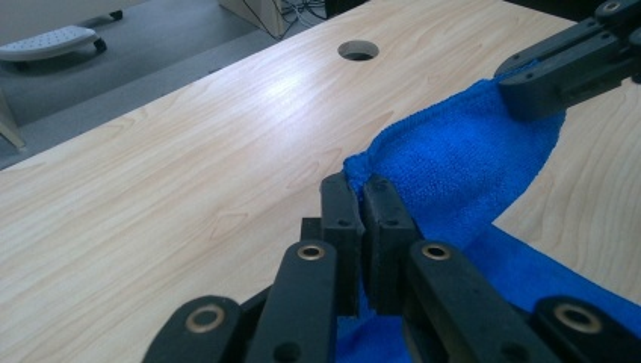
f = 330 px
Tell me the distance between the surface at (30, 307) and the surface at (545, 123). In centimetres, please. 31.2cm
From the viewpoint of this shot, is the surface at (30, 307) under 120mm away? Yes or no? No
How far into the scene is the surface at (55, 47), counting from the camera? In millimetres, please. 1414mm
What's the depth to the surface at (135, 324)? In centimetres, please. 19.8cm
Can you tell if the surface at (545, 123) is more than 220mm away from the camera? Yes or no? No
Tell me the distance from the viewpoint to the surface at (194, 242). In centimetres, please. 23.3cm
